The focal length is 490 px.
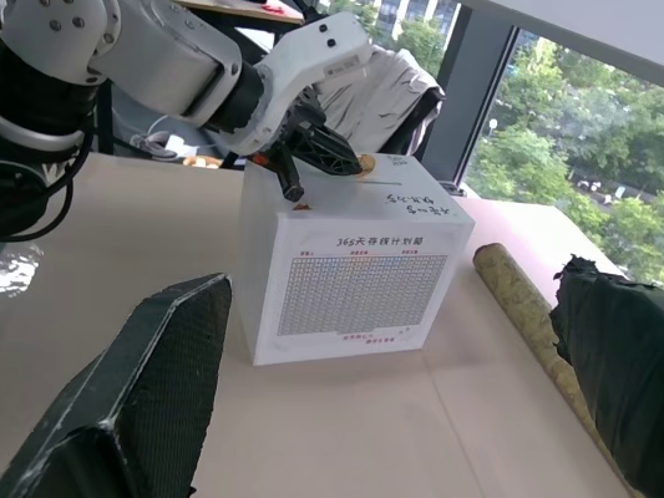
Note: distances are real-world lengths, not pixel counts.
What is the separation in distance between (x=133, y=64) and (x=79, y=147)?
3.22 inches

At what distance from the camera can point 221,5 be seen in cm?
97.0

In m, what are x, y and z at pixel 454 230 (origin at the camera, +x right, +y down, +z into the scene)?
(0.093, -0.014, 0.376)

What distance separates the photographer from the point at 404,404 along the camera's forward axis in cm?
40.4

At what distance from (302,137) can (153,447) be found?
30.0 centimetres

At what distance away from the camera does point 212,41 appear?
0.938 feet

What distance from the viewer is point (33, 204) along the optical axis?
0.313m

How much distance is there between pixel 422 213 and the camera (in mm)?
374

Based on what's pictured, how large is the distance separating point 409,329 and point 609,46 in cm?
41.0

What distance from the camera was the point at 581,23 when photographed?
0.592m

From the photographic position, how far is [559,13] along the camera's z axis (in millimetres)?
629

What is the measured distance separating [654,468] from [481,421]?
361 millimetres

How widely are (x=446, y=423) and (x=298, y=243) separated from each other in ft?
0.638

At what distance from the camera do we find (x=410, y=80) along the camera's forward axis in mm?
1028

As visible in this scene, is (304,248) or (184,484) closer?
(184,484)

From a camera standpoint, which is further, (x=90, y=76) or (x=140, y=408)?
(x=90, y=76)

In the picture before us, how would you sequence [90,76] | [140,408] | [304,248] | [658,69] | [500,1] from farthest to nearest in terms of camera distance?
1. [500,1]
2. [658,69]
3. [304,248]
4. [90,76]
5. [140,408]

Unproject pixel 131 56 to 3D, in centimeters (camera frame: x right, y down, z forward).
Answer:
(-10.8, -10.4, 26.8)

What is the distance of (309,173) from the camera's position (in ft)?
1.282

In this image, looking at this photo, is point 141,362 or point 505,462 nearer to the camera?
point 141,362

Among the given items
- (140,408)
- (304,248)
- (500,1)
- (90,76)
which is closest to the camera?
(140,408)

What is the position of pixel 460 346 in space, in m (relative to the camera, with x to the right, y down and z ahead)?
(0.123, 0.094, 0.472)

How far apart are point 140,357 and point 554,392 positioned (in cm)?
46.0
